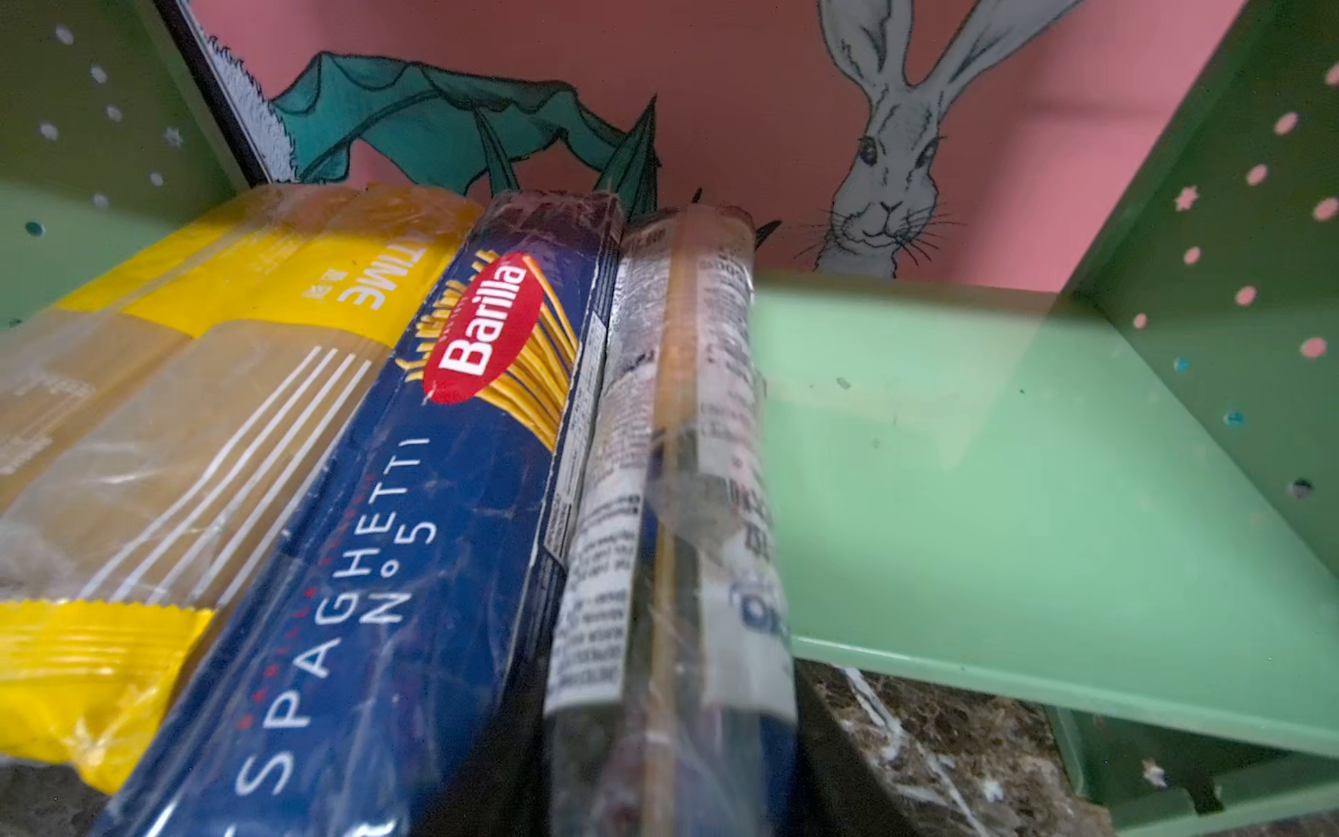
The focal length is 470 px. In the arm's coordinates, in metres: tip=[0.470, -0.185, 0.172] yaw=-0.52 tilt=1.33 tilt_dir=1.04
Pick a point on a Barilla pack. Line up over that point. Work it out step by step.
Barilla pack: pixel (337, 710)
Where the gripper would land: (653, 677)
Offset right in the image ≈ -0.054 m
Offset up in the image ≈ -0.009 m
Image right, in the arm's axes = (cos(yaw), sin(yaw)) = (cos(-0.52), sin(-0.52)) = (0.868, -0.497)
Image up, in the arm's axes = (-sin(yaw), cos(yaw)) = (0.497, 0.868)
Move = offset right * image right + offset up * image up = -0.054 * (0.868, -0.497) + (-0.009) * (0.497, 0.868) = (-0.051, 0.019) m
Goal = tip + move = (0.470, -0.185) + (-0.051, 0.019) = (0.419, -0.166) m
Length of the move = sqrt((-0.051)^2 + 0.019^2) = 0.054 m
Lined up before moving (within 0.02 m)? 0.054 >= 0.02, so no
